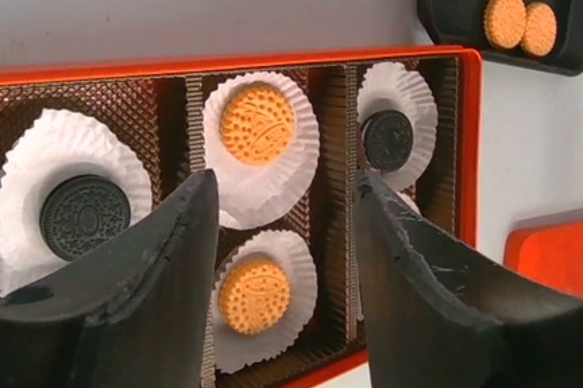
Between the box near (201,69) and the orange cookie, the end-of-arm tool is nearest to the box.
